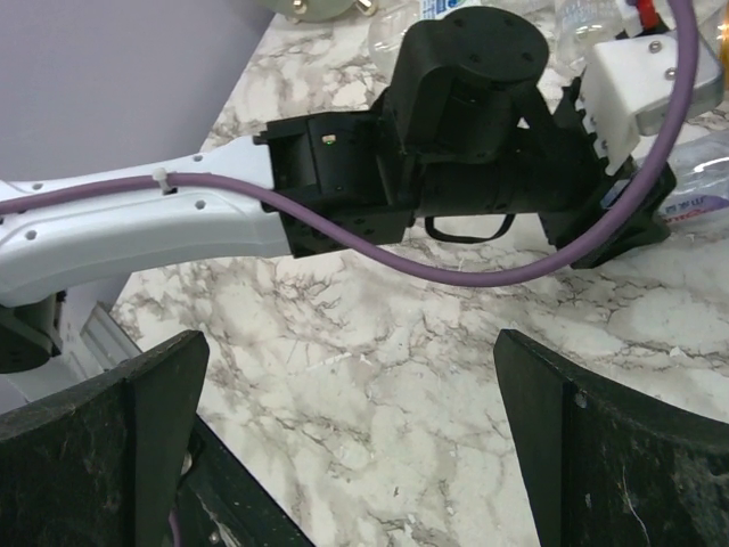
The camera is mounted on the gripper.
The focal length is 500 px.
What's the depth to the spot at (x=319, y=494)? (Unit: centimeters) Looks like 48.9 centimeters.
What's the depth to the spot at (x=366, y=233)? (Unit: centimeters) Looks like 29.6 centimeters.
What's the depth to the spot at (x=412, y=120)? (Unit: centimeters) Looks like 24.3 centimeters.
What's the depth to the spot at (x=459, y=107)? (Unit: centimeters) Looks like 23.9 centimeters.
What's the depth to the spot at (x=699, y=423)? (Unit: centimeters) Looks like 7.8 centimeters.
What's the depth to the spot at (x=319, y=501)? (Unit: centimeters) Looks like 48.6 centimeters.
